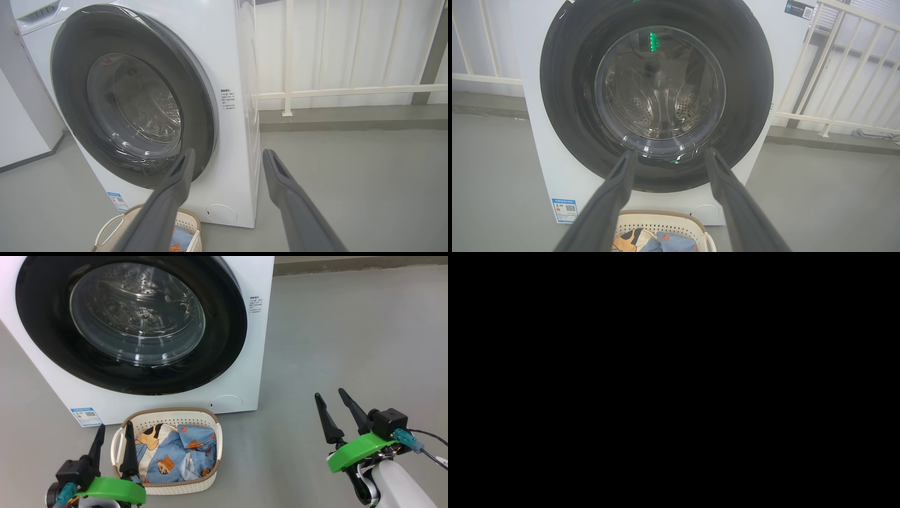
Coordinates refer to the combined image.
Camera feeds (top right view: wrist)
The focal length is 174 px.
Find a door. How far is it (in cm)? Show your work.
Pixel: (746, 87)
Edge pixels: (543, 96), (771, 96)
Span in the image = 771 - 543 = 228 px
Real span ≈ 45.1 cm
Depth = focal length * real span / span in the image = 174 * 45.1 / 228 = 34.4 cm
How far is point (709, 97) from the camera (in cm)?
40.3
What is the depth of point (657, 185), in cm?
43.9
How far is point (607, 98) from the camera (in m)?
0.390
